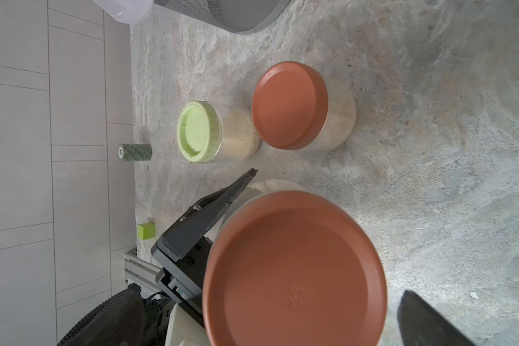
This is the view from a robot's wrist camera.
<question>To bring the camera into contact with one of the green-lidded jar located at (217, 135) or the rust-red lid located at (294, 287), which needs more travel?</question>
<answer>the green-lidded jar</answer>
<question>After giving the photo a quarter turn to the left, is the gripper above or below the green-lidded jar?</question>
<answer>above</answer>
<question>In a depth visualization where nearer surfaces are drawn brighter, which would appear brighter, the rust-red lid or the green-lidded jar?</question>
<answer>the rust-red lid</answer>
